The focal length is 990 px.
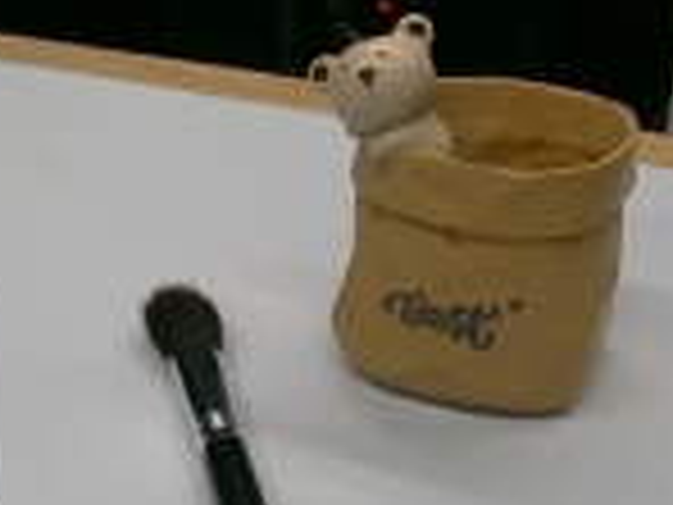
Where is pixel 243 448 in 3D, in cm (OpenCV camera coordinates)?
(-2.4, 5.1, 25.6)

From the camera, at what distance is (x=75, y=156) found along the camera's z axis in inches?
18.36

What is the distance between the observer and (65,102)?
53.5cm

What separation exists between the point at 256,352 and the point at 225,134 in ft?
0.642

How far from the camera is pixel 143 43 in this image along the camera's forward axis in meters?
1.568

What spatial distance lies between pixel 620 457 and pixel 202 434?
0.371ft

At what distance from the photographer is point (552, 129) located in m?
0.296

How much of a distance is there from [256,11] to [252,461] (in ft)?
4.885

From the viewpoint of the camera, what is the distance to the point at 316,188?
430 millimetres

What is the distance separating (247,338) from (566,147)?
0.117 metres

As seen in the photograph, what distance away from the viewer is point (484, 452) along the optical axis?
10.55 inches

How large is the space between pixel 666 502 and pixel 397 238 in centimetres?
9.7

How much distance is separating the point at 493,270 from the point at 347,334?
0.181 ft

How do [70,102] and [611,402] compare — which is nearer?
[611,402]

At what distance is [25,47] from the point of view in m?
0.693

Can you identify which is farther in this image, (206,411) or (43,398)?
(43,398)

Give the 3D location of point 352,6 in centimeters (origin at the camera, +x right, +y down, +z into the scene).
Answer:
(3.6, -50.8, 205.9)

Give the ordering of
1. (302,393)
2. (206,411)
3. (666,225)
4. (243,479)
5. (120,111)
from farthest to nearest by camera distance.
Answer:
(120,111) > (666,225) > (302,393) > (206,411) > (243,479)

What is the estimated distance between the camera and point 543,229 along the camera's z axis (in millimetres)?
248

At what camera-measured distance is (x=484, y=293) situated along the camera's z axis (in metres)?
0.259

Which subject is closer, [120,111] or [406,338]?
[406,338]

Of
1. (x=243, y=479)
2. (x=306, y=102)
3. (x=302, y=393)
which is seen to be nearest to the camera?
(x=243, y=479)

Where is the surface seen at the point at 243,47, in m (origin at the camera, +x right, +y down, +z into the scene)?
(-0.154, -0.344, 1.682)
